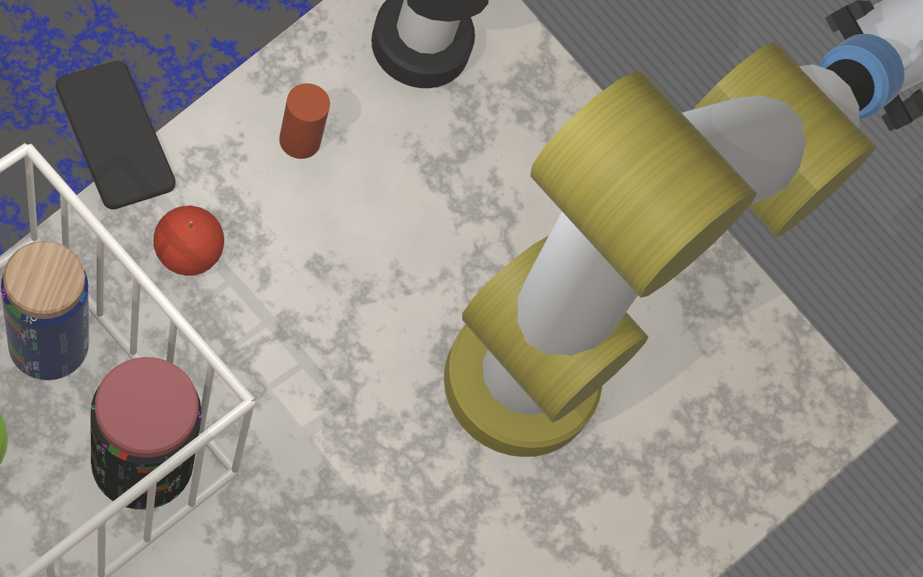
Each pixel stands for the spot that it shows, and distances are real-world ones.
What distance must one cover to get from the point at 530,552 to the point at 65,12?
0.67 m

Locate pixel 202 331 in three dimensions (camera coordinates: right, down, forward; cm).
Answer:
(-23.3, 3.9, 157.8)

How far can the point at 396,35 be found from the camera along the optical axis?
1698mm

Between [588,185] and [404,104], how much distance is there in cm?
54.2

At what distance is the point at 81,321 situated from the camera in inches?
57.10

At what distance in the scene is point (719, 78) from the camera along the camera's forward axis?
2794mm

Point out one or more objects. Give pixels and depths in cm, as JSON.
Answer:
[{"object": "cylinder", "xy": [304, 120], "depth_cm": 159.7}]

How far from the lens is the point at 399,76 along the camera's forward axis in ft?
5.60

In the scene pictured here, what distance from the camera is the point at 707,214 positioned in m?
1.17

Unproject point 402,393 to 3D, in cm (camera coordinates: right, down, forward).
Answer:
(-5.4, 9.5, 159.1)

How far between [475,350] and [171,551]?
12.65 inches

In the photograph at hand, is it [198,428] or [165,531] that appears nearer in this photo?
[198,428]

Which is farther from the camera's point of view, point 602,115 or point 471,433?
point 471,433

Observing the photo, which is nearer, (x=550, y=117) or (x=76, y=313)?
(x=76, y=313)

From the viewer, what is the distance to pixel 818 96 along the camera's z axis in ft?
4.61

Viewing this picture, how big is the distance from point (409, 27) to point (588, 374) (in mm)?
427

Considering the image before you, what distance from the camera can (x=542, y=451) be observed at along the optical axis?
1578mm

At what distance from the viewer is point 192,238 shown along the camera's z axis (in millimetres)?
1550
